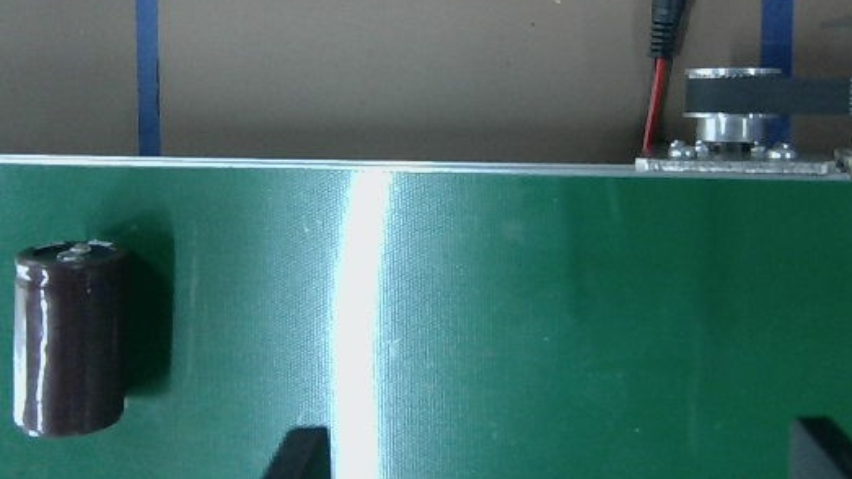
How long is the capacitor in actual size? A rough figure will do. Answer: 6 centimetres.
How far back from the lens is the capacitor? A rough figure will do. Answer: 23 centimetres.
